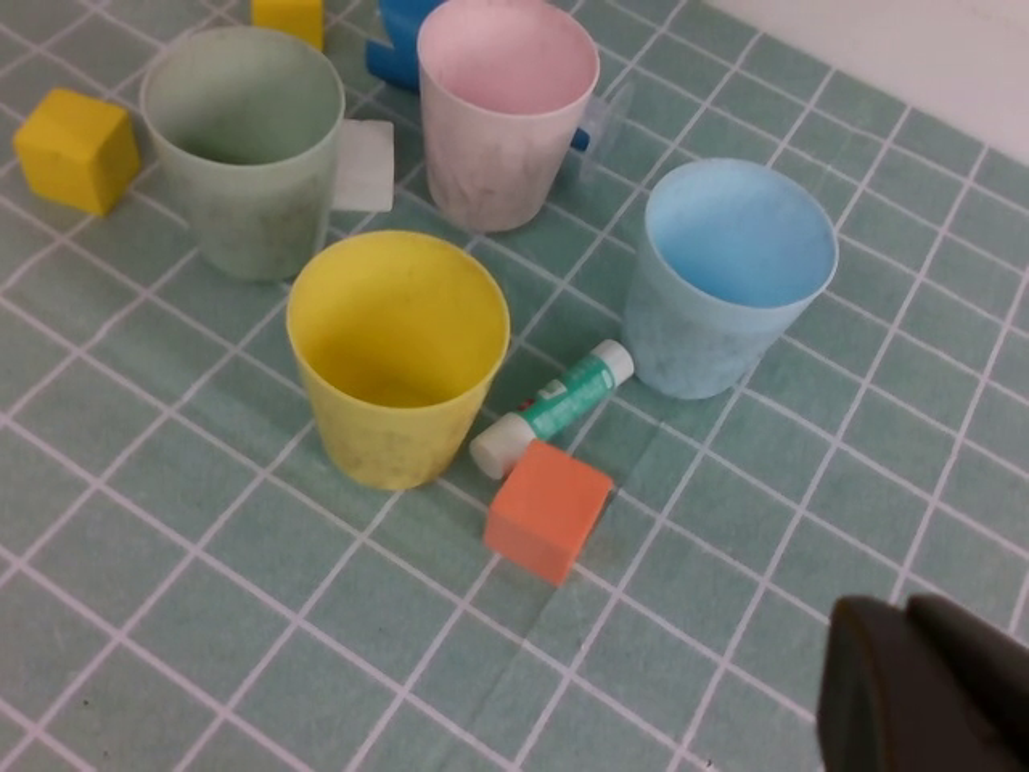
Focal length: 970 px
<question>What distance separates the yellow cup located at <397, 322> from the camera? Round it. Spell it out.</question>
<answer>Forty centimetres</answer>
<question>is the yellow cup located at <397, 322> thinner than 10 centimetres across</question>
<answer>Yep</answer>
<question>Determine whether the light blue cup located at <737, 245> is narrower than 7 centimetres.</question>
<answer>Nope</answer>
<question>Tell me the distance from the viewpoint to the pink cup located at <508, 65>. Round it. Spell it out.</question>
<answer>Forty-six centimetres</answer>
